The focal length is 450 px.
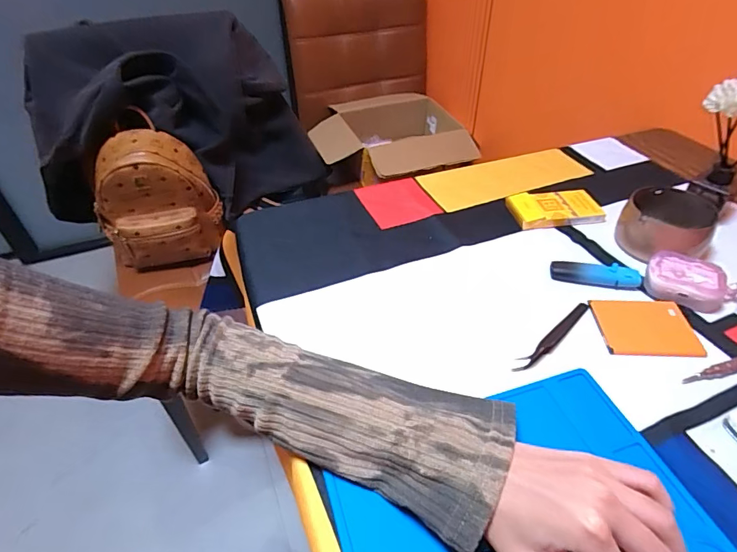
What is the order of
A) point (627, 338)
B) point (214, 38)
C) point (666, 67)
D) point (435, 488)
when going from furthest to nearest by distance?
point (666, 67) → point (214, 38) → point (627, 338) → point (435, 488)

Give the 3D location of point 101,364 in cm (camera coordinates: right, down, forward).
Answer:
(-17.2, 5.7, 28.7)

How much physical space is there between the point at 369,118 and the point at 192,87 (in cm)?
57.2

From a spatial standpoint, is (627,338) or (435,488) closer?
(435,488)

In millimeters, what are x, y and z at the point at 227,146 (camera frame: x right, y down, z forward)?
(-295, -270, 929)

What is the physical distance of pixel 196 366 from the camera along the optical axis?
33.5 centimetres

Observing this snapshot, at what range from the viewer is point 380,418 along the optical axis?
0.298 metres

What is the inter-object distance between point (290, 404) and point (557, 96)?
4.629ft

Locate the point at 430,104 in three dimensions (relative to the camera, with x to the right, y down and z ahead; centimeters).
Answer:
(17.8, -49.7, 128.8)

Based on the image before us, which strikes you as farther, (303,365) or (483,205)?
(483,205)

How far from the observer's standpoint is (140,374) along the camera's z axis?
0.309 m

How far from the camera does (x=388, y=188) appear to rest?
23.88 inches

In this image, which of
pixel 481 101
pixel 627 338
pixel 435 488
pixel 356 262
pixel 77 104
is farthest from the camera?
pixel 481 101

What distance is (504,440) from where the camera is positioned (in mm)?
289

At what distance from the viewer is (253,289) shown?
1.500 ft

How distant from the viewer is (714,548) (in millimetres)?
275

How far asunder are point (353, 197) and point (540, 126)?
1.206 metres

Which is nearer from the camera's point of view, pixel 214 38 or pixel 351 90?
pixel 214 38

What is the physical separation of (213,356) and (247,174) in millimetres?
900

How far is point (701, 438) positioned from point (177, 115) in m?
0.917

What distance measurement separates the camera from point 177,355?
1.079ft

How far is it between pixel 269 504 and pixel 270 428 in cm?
83.5

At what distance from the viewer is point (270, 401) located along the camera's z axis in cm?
31.7
